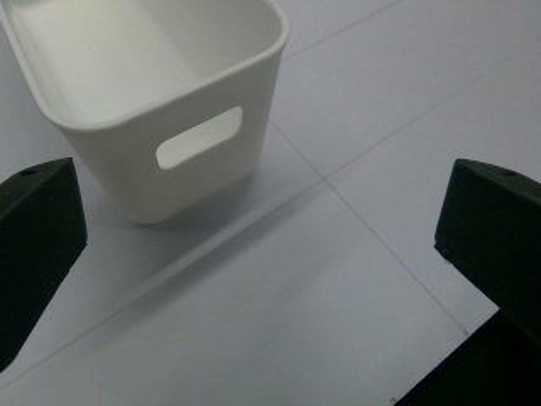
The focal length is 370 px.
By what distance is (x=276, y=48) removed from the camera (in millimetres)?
136

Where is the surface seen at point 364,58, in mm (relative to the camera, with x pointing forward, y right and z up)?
(273, 67, 105)

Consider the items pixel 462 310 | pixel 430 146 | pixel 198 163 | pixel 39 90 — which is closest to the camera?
pixel 39 90

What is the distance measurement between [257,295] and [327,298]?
0.116ft

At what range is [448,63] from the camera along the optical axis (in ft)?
0.903

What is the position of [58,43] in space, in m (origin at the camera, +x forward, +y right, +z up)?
(0.259, -0.158, 0.119)

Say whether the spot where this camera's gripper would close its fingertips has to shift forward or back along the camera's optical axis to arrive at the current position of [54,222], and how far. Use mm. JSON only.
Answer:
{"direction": "back", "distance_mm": 32}

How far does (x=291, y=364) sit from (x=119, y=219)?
0.120m

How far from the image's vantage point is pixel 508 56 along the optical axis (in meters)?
0.282

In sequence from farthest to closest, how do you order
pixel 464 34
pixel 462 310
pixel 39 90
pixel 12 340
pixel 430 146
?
pixel 464 34 → pixel 430 146 → pixel 462 310 → pixel 39 90 → pixel 12 340

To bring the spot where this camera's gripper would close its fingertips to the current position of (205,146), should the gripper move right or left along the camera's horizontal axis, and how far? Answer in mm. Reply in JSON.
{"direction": "left", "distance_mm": 24}

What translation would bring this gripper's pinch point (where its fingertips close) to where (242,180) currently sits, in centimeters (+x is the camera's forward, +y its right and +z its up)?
(11.1, -1.2, 0.9)

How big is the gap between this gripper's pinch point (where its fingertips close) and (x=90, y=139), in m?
0.060

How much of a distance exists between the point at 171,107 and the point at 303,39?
186 mm

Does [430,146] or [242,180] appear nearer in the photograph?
[242,180]

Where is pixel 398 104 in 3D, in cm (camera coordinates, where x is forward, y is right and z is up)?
(25.5, 8.5, 6.6)

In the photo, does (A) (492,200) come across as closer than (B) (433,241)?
Yes

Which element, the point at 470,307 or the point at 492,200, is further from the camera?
the point at 470,307

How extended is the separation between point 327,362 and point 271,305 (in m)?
0.037

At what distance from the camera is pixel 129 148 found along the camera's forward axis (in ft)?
0.427

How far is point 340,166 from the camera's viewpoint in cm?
22.8

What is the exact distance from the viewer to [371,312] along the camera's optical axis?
0.190m

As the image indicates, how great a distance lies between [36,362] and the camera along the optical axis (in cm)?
16.4

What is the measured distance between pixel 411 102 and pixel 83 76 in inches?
8.92

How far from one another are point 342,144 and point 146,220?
128 millimetres

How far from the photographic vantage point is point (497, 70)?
0.275m

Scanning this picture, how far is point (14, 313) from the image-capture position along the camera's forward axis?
0.062 metres
